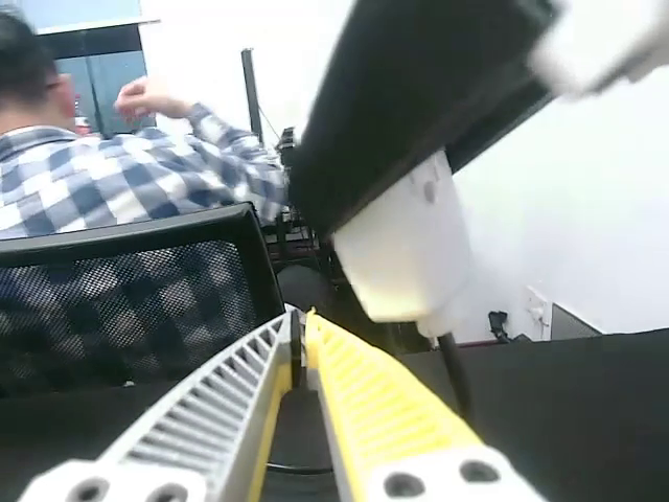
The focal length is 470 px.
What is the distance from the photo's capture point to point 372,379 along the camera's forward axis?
0.099m

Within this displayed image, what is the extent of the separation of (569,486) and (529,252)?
3.987 feet

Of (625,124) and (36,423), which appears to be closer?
(36,423)

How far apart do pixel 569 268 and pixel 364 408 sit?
4.457 ft

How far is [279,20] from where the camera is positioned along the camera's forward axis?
64.06 inches

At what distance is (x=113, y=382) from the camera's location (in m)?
0.569

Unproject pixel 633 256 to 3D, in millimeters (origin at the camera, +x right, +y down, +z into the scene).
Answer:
(703, 27, 1079)

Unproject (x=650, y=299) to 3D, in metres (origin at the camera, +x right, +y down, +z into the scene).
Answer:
(0.716, 0.120, 1.042)

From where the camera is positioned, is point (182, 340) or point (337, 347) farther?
point (182, 340)

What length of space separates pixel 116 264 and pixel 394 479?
0.478m

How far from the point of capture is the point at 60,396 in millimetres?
505

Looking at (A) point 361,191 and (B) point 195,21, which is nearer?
(A) point 361,191

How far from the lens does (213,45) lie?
5.474 feet

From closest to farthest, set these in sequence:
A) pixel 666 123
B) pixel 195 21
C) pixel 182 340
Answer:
1. pixel 182 340
2. pixel 666 123
3. pixel 195 21

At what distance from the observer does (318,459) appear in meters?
0.365

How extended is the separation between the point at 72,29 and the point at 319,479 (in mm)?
2343

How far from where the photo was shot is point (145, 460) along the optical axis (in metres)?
0.071

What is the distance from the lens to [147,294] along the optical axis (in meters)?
0.513

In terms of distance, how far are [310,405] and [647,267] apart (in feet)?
3.119

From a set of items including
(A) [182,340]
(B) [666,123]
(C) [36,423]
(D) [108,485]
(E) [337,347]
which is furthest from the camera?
(B) [666,123]

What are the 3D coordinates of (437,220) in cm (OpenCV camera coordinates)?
(2.6, -0.6, 10.8)

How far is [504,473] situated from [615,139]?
1.260 metres

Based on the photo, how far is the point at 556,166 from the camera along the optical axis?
130.1cm
